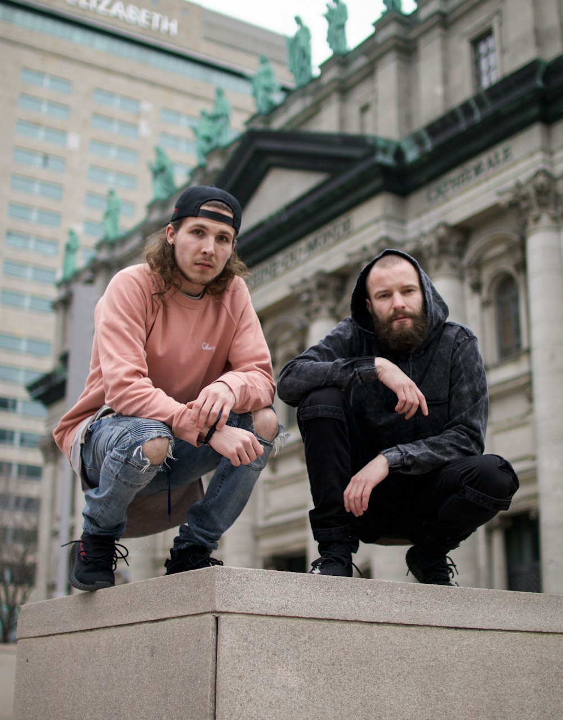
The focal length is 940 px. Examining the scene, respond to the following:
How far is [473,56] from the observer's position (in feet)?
76.7

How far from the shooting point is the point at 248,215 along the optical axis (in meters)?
29.5

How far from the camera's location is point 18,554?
44344mm

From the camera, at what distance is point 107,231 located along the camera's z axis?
3956cm

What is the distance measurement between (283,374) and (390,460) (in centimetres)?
73

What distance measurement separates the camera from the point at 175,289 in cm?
459

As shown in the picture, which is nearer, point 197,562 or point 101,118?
point 197,562

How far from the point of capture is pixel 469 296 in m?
21.8

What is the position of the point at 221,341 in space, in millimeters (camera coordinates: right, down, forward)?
(-299, -90, 4668)

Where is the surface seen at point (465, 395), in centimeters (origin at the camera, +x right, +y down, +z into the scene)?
(89, 17, 454)

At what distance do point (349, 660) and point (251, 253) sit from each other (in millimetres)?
24925

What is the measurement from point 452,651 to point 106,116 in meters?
75.1

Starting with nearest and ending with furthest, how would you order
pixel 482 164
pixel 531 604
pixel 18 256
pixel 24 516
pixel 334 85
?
1. pixel 531 604
2. pixel 482 164
3. pixel 334 85
4. pixel 24 516
5. pixel 18 256

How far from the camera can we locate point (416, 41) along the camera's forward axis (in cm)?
2494

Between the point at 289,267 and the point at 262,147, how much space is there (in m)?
3.83

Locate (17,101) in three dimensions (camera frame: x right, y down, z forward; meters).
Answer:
(-19.89, -19.53, 70.69)

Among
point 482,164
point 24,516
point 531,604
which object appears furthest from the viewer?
point 24,516

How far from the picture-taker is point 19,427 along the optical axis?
66438 millimetres

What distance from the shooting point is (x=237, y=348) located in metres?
4.66

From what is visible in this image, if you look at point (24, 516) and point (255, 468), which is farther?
point (24, 516)

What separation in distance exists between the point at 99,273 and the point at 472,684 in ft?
122

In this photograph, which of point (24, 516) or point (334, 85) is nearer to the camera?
point (334, 85)

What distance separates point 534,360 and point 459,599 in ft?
51.2
